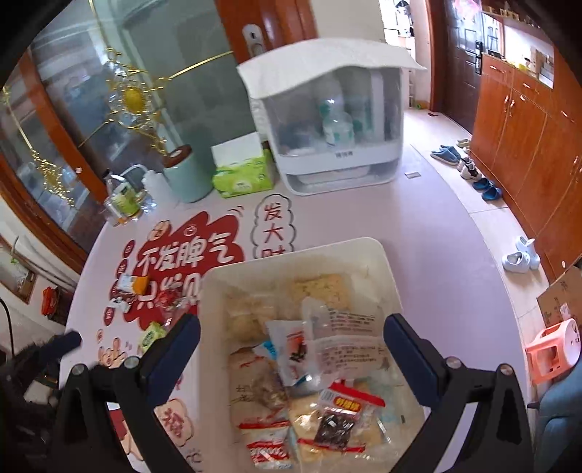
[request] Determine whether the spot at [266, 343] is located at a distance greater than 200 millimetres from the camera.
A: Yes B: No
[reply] A
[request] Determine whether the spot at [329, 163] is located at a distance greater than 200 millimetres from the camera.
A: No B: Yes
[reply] B
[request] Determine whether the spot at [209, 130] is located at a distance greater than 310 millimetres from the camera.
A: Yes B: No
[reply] A
